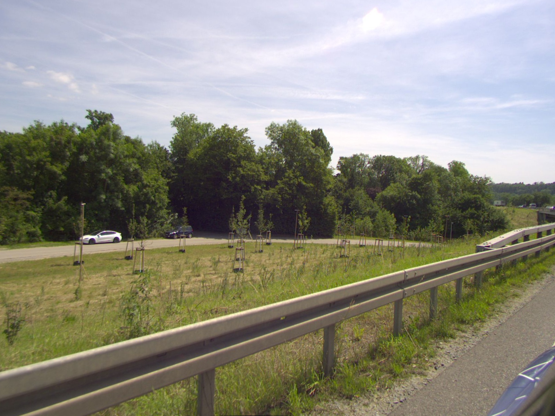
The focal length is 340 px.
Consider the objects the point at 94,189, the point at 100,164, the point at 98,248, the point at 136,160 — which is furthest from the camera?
the point at 136,160

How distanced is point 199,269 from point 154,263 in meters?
6.10

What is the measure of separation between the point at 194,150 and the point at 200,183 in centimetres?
557

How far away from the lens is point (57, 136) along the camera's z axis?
38.8 metres

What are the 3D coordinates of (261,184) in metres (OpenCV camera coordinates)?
(-2.58, -3.58, 55.35)

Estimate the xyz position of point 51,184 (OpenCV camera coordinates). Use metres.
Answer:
(-26.35, -2.61, 38.43)

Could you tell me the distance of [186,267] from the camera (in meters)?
26.2

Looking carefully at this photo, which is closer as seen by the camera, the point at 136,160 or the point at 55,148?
the point at 55,148

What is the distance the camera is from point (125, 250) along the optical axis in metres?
35.3

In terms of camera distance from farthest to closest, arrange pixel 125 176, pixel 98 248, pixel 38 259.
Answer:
1. pixel 125 176
2. pixel 98 248
3. pixel 38 259

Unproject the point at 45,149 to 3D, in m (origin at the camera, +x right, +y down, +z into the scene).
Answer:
(-28.62, -7.01, 40.56)

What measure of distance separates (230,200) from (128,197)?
1710 cm

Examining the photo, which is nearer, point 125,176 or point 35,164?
point 35,164

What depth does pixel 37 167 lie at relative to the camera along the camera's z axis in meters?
39.4

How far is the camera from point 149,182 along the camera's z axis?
4395cm

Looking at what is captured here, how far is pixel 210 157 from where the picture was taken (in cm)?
5282

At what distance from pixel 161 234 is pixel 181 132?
20.9m

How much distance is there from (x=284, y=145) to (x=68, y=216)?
35705 millimetres

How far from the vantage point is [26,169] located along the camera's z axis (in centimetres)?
3516

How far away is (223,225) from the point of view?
2282 inches

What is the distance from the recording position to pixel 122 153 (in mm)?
41477

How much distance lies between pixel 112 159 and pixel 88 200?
827 cm

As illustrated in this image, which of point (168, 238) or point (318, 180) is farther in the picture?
point (318, 180)
